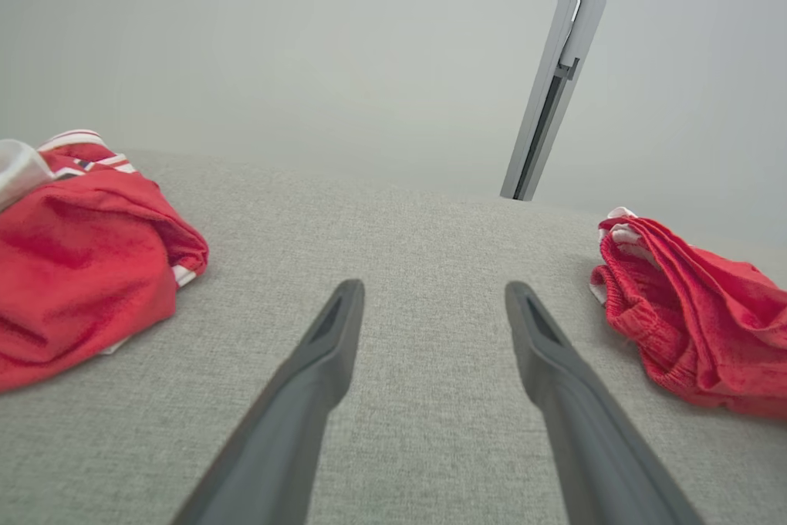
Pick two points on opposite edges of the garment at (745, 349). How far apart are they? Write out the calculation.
Actual size ≈ 7.6 cm
Opposite edges: (719, 407), (775, 285)
Size in pixels = sqrt((775 - 719)^2 + (407 - 285)^2) = 134 px
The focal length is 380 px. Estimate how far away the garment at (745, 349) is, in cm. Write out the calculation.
Depth = focal length * actual size / size in pixels = 380 * 7.6 / 134 = 21.6 cm
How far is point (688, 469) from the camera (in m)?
0.187
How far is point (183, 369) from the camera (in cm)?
17.9
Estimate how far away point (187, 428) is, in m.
0.159
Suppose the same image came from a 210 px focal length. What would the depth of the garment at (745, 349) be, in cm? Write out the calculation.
Depth = focal length * actual size / size in pixels = 210 * 7.6 / 134 = 11.9 cm
